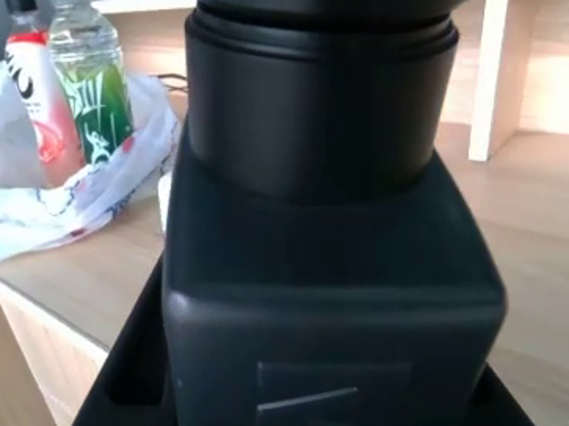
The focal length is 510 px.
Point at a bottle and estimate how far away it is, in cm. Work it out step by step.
Position in the image: (83, 44)
Edge pixels: (59, 79), (122, 65)
Apparent size = sqrt((122 - 59)**2 + (79 - 65)**2) = 65 px
True size ~ 6.3 cm
Distance = focal length * true size / apparent size = 510 * 6.3 / 65 = 49.4 cm
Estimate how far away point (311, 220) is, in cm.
6.1
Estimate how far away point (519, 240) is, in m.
0.395
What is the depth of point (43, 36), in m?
0.544
